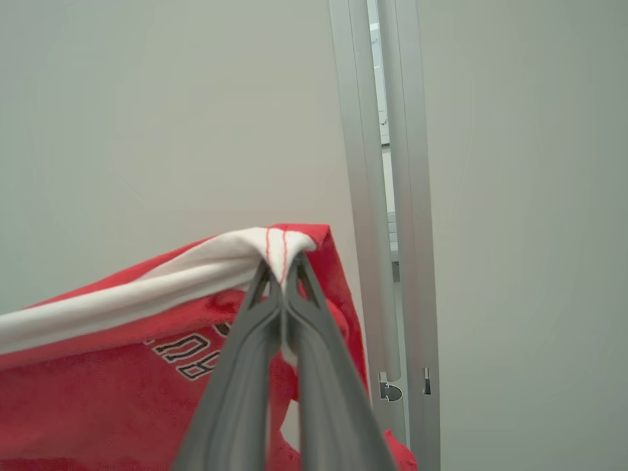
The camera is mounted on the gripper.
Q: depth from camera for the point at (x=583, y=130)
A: 32.0 centimetres
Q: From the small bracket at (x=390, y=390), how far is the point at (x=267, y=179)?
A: 28.3 centimetres
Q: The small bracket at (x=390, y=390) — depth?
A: 38.6 centimetres
